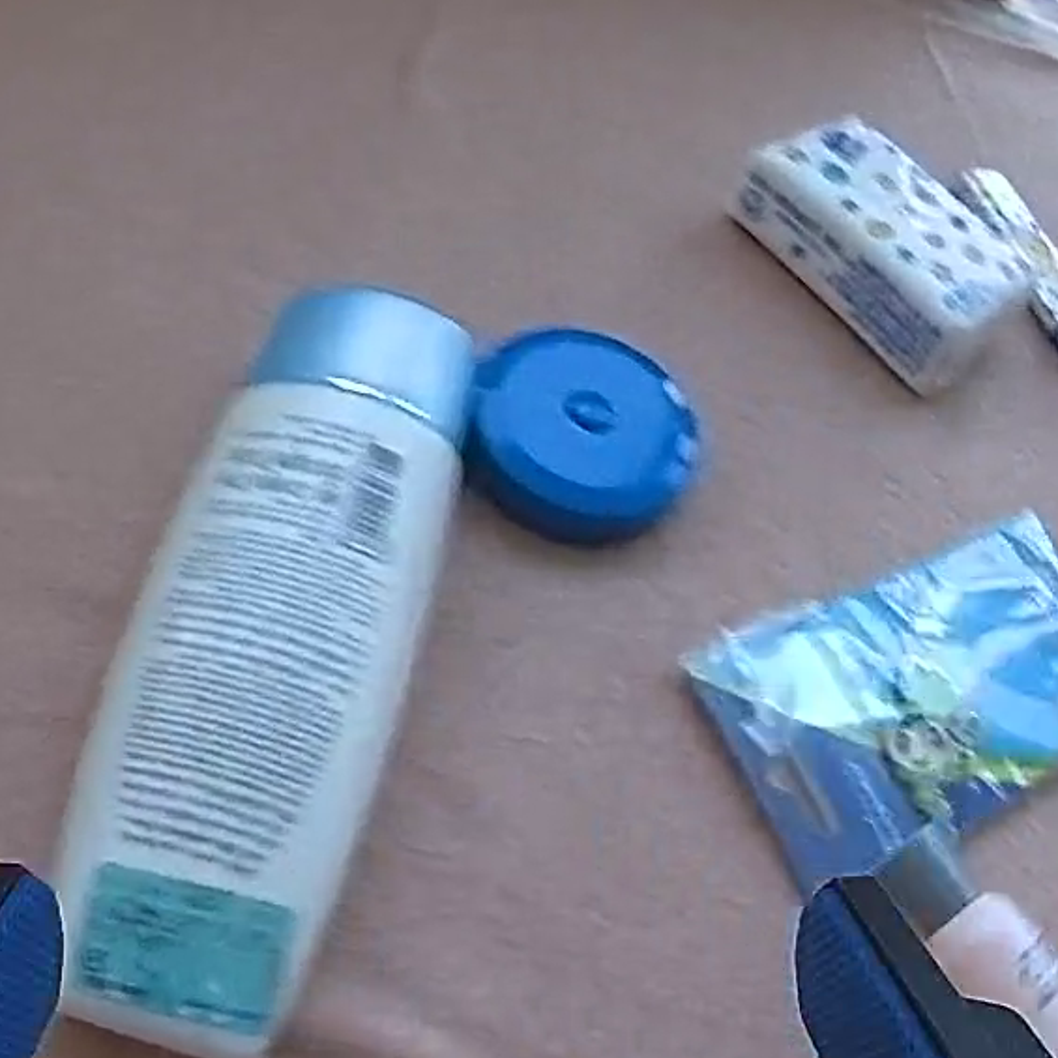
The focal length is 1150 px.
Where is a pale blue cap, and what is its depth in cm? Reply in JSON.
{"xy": [366, 339], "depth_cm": 21.5}
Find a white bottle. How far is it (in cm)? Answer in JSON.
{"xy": [251, 705], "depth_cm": 17.5}
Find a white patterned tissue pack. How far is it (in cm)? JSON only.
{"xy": [845, 205], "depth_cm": 27.2}
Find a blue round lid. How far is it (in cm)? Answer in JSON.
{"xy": [585, 442], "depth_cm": 23.2}
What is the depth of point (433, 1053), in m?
0.175
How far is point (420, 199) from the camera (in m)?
0.283
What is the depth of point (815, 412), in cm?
26.9
